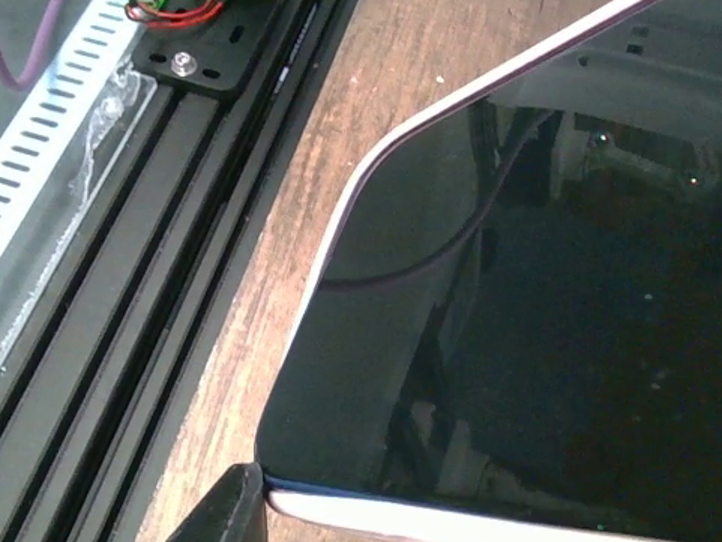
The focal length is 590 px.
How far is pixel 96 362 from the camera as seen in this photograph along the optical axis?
0.941 feet

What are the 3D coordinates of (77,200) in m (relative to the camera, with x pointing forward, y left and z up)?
(0.319, 0.159, 0.040)

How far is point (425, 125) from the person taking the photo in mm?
105

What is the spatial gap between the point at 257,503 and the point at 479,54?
36.8 centimetres

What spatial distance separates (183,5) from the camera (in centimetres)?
37.2

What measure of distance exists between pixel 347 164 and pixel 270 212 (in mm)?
55

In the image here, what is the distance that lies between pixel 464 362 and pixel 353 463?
0.067ft

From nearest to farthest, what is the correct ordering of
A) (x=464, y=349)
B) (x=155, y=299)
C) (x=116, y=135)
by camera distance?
1. (x=464, y=349)
2. (x=155, y=299)
3. (x=116, y=135)

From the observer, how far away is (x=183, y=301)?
1.018 feet

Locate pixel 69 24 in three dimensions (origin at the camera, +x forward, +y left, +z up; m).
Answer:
(0.369, 0.188, 0.159)

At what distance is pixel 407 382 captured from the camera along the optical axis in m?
0.079

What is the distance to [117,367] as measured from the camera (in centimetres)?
28.5

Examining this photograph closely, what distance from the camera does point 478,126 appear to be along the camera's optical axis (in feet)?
0.306

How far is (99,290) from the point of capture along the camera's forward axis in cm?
30.1

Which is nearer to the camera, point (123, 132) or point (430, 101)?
point (123, 132)

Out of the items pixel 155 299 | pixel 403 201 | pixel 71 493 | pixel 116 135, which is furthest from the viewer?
pixel 116 135

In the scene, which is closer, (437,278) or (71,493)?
(437,278)

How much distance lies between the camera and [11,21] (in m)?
0.366

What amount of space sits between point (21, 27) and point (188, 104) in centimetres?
12.5

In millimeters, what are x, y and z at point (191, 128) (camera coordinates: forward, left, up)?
(348, 102, 85)

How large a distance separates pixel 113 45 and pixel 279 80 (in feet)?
0.355

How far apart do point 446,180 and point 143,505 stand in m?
0.239

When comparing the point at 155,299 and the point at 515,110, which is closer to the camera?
the point at 515,110
